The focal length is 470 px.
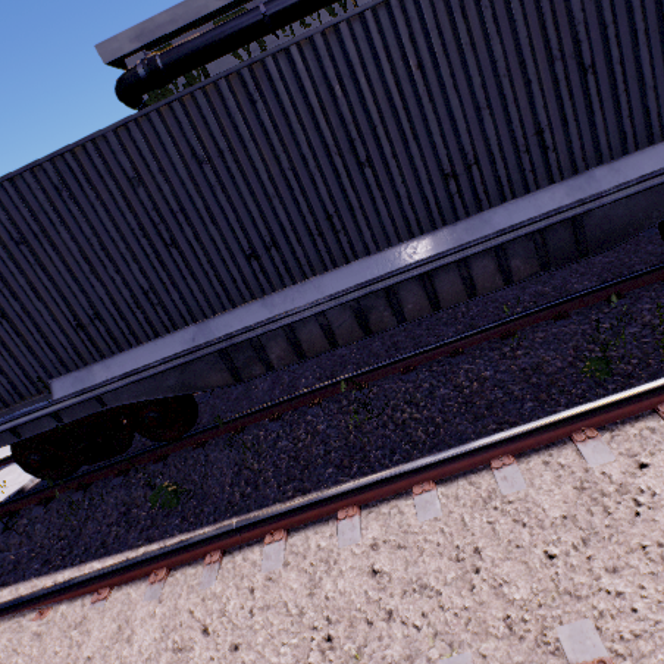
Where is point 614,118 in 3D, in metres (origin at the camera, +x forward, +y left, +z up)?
(4.88, -3.09, 2.33)

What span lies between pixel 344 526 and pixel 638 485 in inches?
93.5

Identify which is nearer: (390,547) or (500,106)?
(390,547)

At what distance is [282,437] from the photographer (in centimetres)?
629

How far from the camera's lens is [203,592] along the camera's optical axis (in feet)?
13.9

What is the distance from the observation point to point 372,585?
350 centimetres

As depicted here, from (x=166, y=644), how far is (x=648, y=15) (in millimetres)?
7315

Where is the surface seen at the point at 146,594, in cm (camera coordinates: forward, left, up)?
(452, 170, -244)

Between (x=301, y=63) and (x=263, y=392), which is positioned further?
(x=263, y=392)

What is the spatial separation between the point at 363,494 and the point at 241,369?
8.83ft

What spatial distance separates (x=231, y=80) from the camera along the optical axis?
5.16 metres

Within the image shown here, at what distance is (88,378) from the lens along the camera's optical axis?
21.4 ft

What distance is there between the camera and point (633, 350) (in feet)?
15.7

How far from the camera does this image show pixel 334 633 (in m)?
3.28

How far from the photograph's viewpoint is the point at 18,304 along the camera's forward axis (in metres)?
6.36

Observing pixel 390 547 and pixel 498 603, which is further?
pixel 390 547

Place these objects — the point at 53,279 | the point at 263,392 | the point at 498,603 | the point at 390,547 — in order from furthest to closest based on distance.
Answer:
the point at 263,392 → the point at 53,279 → the point at 390,547 → the point at 498,603

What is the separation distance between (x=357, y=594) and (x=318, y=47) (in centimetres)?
512

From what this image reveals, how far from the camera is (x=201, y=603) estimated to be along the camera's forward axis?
4.13 meters

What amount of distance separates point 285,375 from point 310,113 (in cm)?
434

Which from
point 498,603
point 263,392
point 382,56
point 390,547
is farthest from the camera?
point 263,392

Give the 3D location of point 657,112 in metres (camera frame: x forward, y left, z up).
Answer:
(4.79, -3.51, 2.37)

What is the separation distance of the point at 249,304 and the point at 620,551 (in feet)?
15.1
